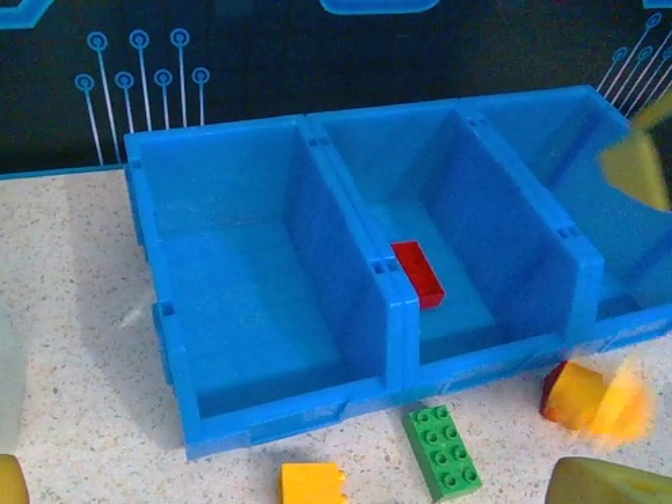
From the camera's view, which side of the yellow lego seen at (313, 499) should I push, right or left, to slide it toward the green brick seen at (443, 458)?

left

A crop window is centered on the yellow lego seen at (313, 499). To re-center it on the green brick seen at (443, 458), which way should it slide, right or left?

right

